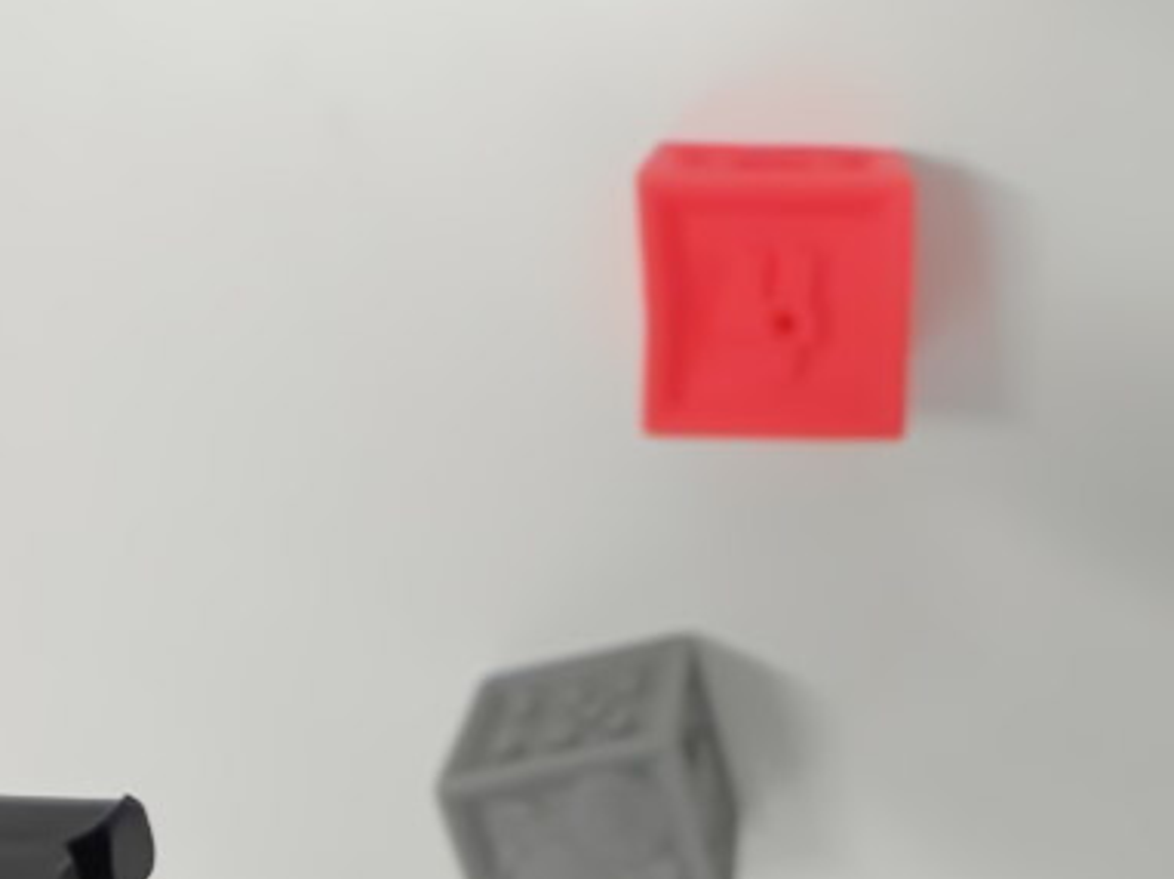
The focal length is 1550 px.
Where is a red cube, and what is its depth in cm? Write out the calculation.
Pixel: (776, 247)
Endpoints: (647, 289), (911, 294)
Apparent size = sqrt((911 - 647)^2 + (294 - 289)^2) = 264 px
Real size: about 5.2 cm
Distance = focal length * real size / apparent size = 1550 * 5.2 / 264 = 30.5 cm
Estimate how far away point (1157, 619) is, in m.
0.381
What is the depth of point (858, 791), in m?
0.394
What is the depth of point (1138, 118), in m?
0.347
